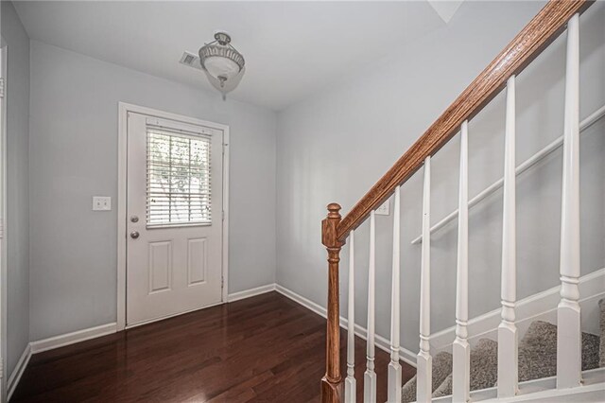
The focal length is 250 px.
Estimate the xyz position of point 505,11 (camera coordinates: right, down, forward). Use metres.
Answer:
(1.18, -1.11, 1.45)

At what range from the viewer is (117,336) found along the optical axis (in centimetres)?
221

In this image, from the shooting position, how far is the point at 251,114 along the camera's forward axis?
3111mm

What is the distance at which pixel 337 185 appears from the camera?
2.48m

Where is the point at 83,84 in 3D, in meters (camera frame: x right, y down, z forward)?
(-1.88, -1.00, 2.13)

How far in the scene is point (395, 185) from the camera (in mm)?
915

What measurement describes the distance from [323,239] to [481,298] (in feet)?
3.68

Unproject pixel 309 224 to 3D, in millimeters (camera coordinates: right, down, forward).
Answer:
(80, 262, 2812)

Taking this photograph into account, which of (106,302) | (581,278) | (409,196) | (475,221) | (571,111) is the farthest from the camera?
(106,302)

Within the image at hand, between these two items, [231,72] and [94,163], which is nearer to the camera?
[231,72]

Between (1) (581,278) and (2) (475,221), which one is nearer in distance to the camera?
(1) (581,278)

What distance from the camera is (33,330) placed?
76.8 inches

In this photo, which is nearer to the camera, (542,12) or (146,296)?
(542,12)

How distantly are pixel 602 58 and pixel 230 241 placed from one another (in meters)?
3.12

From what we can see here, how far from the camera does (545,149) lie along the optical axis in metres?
1.23

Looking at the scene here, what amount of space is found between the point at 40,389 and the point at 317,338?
6.26 ft

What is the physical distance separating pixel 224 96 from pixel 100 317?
8.08 feet

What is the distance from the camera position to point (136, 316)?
7.80 feet

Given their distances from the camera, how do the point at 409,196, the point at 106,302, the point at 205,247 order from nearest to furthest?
the point at 409,196, the point at 106,302, the point at 205,247

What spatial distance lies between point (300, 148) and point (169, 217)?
160cm

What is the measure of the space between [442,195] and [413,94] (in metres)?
0.80

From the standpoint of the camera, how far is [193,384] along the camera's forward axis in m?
1.65

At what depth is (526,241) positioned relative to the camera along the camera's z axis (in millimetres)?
1356
